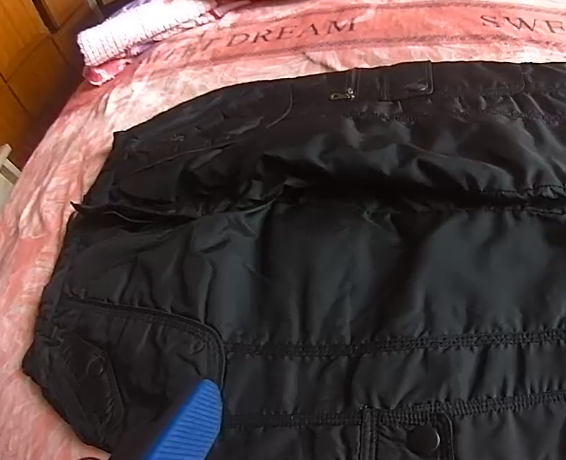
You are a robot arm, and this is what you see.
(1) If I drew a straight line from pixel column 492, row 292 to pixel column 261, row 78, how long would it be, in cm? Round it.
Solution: 40
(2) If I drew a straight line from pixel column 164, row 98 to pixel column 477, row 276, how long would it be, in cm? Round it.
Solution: 50
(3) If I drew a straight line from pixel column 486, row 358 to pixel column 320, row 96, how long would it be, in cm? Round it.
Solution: 31
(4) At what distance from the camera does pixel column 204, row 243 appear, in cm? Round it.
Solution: 35
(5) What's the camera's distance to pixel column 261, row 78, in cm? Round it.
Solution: 54
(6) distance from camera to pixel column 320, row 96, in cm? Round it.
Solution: 45
